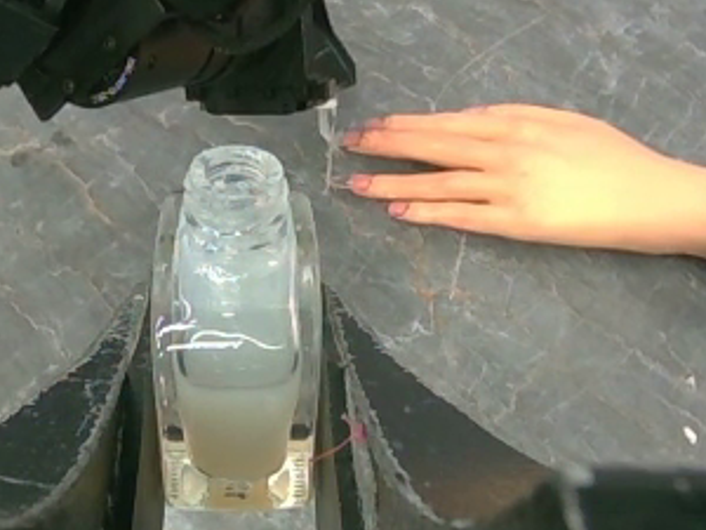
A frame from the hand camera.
The camera's distance to the bottle at (236, 309) comes out to 0.111 metres.
End to end, the bottle at (236, 309) spans about 0.048 metres.
The real-world width of the bottle at (236, 309) is close to 0.021 metres.
